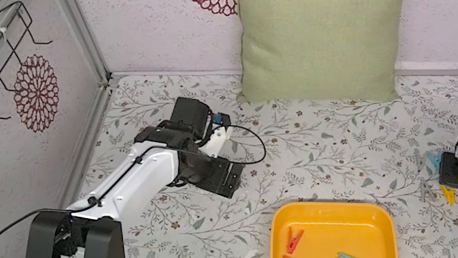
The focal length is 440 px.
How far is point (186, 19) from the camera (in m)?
1.16
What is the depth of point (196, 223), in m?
0.96
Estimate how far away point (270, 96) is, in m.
1.14
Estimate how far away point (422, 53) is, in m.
1.26
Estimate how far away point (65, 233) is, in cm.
49.5
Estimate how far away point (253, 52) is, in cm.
108.8
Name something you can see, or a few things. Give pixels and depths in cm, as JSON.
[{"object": "red clothespin in box", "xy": [293, 241], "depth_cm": 91.9}, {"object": "yellow plastic storage box", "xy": [368, 231], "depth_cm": 93.5}, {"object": "green square pillow", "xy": [298, 43], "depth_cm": 103.4}]
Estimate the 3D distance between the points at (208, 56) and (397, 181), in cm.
61.8
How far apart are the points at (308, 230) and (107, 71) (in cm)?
74.4
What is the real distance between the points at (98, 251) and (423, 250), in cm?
67.6
